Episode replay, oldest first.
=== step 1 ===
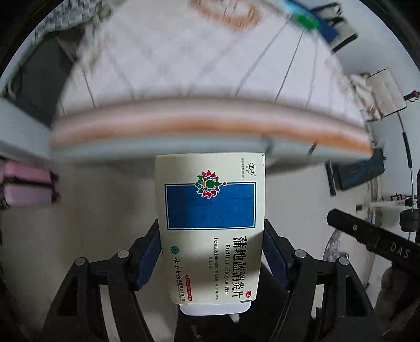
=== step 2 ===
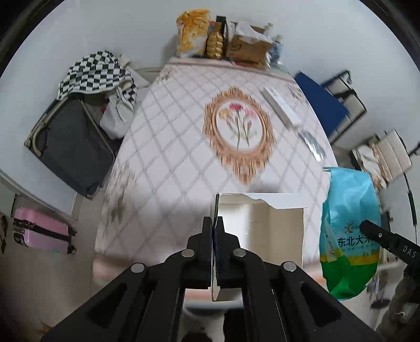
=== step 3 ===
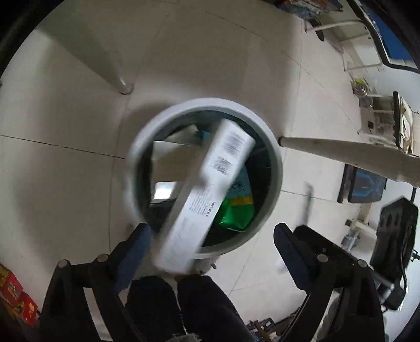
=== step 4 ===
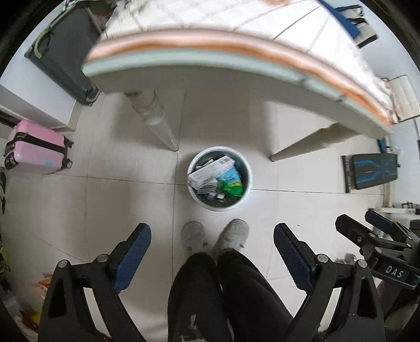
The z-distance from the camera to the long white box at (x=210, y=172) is 23.1 inches.
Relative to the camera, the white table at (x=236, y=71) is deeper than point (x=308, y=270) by 4.3 inches.
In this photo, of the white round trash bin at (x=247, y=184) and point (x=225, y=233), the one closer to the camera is the white round trash bin at (x=247, y=184).
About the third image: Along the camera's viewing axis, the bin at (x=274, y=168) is 10.6 inches out.
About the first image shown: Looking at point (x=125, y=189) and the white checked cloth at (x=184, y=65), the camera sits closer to the white checked cloth at (x=184, y=65).
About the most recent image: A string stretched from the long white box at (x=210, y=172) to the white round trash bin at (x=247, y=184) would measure 6.0 inches.
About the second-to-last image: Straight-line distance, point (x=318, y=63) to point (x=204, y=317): 47.7 inches.
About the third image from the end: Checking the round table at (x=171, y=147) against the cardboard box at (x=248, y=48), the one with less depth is the round table.
